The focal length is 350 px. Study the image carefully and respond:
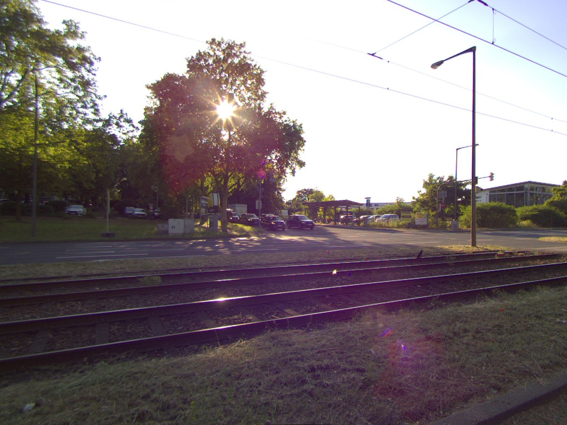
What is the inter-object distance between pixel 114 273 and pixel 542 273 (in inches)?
448

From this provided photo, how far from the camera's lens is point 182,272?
29.7 ft

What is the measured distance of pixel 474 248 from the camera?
1567 cm

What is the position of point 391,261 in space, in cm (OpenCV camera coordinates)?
(373, 164, 1188)

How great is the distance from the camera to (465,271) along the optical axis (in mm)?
9052

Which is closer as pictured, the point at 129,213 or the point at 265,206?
the point at 129,213

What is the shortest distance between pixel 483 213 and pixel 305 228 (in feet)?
93.7

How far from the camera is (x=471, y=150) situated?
17351 millimetres

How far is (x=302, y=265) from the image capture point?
10.6 meters

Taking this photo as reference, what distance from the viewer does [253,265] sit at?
9.98 m

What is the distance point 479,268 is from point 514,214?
50.6 metres

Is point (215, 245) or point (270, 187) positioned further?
point (270, 187)

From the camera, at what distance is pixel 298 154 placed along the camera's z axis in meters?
47.9

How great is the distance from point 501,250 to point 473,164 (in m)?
4.84

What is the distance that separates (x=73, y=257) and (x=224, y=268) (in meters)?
6.35

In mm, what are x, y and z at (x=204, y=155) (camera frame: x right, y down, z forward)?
(-6854, -4771, 30954)

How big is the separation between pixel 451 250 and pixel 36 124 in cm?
2801

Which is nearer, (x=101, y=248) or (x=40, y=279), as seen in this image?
(x=40, y=279)

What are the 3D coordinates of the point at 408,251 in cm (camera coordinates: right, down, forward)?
(509, 153, 1390)

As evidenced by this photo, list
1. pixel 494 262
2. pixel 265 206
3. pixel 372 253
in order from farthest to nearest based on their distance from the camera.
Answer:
1. pixel 265 206
2. pixel 372 253
3. pixel 494 262

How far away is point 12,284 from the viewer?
7.57 meters

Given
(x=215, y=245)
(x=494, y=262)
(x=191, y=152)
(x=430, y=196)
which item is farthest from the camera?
(x=430, y=196)

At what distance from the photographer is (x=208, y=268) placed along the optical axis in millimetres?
9321
